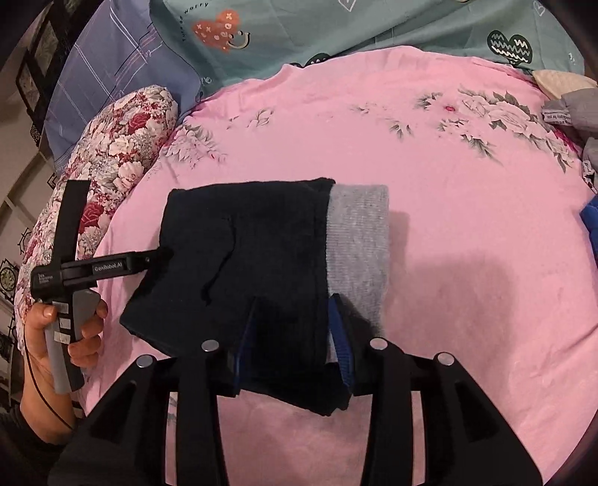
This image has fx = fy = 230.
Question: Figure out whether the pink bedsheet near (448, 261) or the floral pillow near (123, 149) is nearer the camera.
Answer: pink bedsheet

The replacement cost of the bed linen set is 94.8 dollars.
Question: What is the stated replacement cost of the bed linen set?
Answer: 94.8 dollars

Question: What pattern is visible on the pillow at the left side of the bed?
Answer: The pillow bears a floral pattern with red and pale blossoms.

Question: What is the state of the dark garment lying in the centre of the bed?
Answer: Folded

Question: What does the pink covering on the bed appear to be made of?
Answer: Fabric

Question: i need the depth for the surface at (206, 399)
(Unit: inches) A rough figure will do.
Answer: 2

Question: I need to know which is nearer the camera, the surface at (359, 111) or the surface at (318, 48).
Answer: surface at (359, 111)

